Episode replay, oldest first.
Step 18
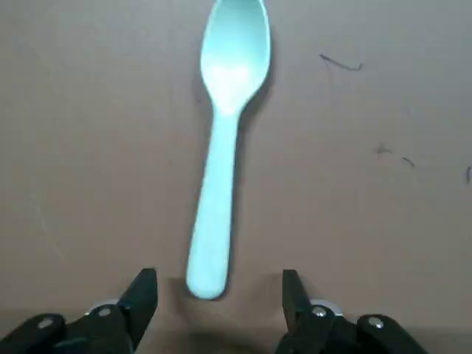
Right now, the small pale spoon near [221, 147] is 72 millimeters from the gripper tips.
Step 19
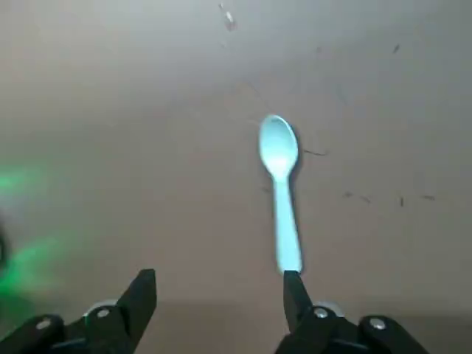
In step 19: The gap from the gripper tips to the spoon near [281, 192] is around 132 millimeters.
